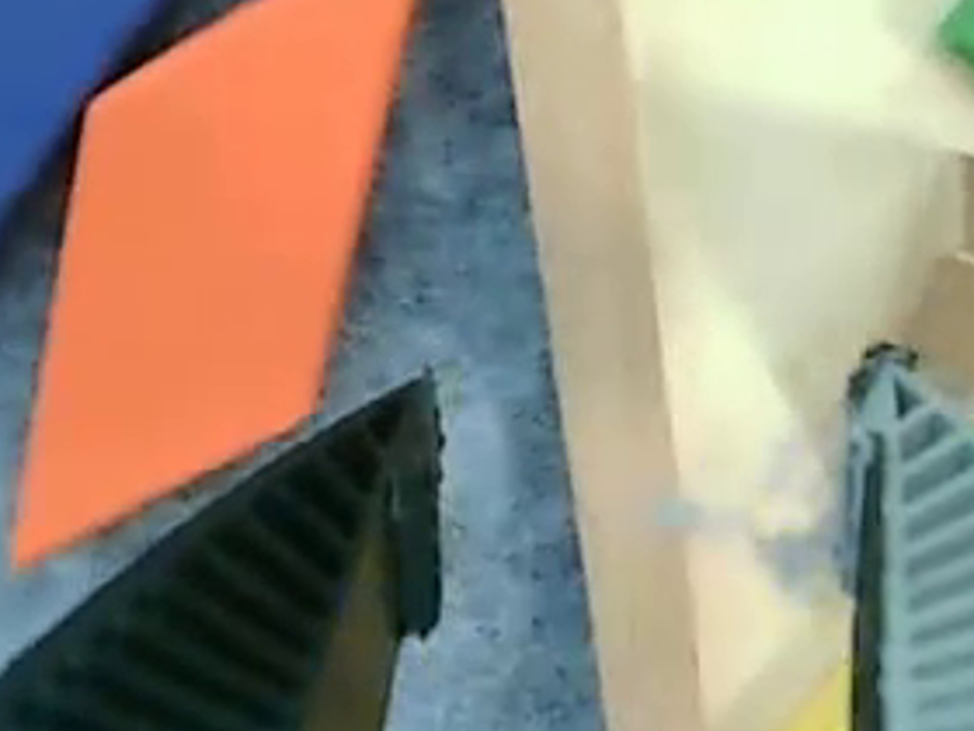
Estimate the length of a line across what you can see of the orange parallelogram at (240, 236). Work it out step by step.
True span ≈ 2.5 cm
Edge pixels: (71, 195), (348, 262)
Apparent span = sqrt((348 - 71)^2 + (262 - 195)^2) = 285 px
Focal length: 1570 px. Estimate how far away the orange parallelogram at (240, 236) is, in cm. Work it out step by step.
Depth = focal length * true span / apparent span = 1570 * 2.5 / 285 = 13.8 cm
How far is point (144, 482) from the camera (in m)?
0.145
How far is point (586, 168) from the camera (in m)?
0.139
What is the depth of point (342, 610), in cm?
10.3
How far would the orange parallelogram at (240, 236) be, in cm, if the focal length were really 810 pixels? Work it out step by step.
Depth = focal length * true span / apparent span = 810 * 2.5 / 285 = 7.1 cm
